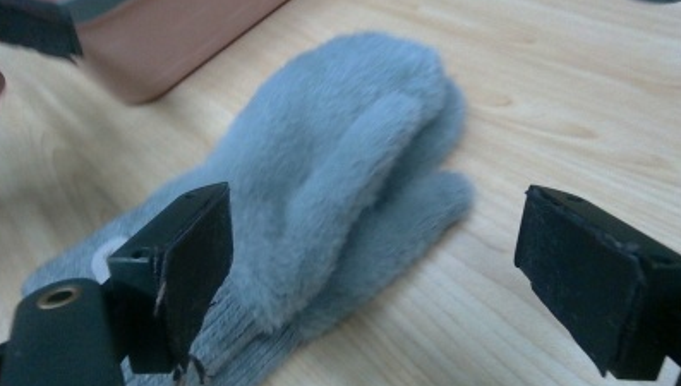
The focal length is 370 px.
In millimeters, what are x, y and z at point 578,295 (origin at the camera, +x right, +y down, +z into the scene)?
(49, 21, 77)

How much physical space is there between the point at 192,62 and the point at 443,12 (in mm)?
209

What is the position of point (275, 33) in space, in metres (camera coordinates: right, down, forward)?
(-0.057, -0.139, 0.323)

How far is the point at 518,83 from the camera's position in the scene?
246 mm

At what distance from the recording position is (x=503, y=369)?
0.158 metres

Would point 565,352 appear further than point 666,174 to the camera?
No

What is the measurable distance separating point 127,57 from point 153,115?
4.4 centimetres

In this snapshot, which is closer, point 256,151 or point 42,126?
point 256,151

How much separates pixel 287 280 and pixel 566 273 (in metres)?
0.100

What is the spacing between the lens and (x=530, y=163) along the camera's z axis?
8.30 inches

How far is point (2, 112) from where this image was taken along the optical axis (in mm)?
317

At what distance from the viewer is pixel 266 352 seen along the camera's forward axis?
6.56 inches

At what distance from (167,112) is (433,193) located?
0.215 meters

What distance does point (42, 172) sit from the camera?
0.883 ft

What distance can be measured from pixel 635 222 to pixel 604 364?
14.8 cm

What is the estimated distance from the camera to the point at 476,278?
0.180 meters

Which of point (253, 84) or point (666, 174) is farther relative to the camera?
point (253, 84)

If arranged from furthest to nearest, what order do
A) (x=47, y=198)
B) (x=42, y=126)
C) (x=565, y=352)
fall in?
1. (x=42, y=126)
2. (x=47, y=198)
3. (x=565, y=352)

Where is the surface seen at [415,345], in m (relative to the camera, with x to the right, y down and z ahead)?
(0.034, 0.068, 0.168)

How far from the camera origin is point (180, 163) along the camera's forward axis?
0.253 m

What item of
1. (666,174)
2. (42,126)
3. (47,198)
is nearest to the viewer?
(666,174)

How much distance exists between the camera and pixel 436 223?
182 mm

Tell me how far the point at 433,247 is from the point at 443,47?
16.6 centimetres
